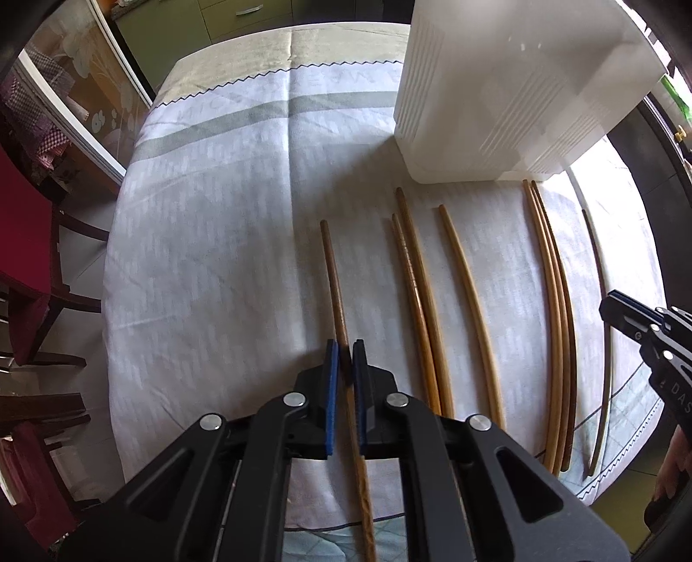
Range to the point at 473,267 (centimetres)? Digits only.
=> 14.3
What's the depth to the point at 223,362 (centimetres)? Digits only.
=> 12.8
What depth would a depth sensor at the camera report for the point at 232,306 (centimetres)? Digits only.
=> 13.5
Estimate depth: the point at 367,190. (in centimetres) Digits only.
=> 15.2
